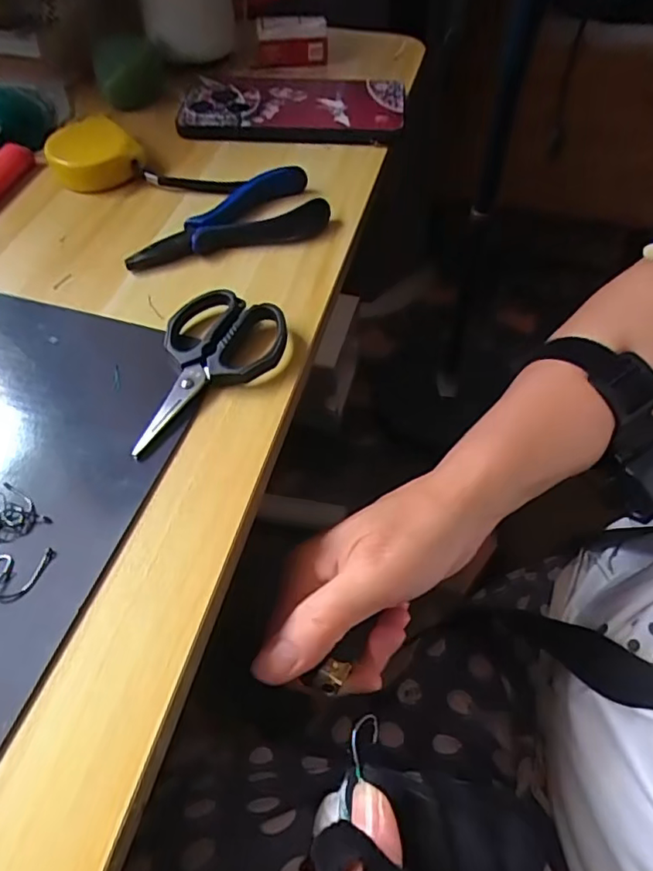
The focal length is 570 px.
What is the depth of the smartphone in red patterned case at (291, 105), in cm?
42.4
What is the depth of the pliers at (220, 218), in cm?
34.4
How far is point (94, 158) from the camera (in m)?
0.363
